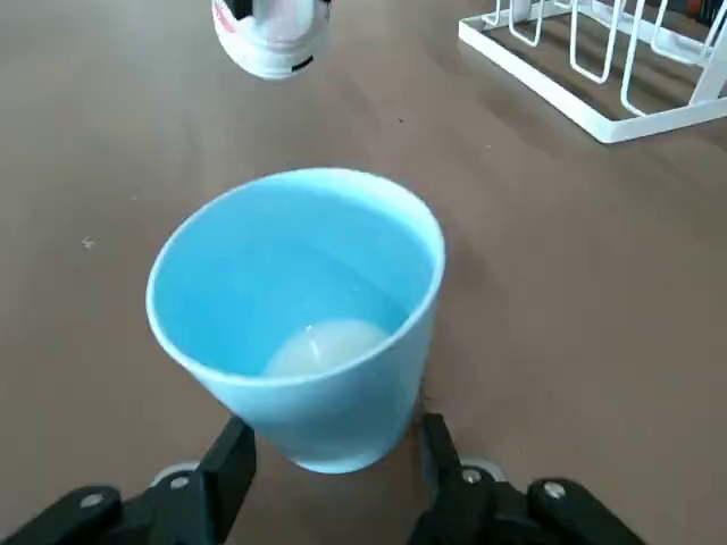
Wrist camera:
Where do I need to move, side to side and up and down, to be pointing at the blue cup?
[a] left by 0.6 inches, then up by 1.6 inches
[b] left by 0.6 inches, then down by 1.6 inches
[a]
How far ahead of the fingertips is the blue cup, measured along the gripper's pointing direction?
0.6 inches
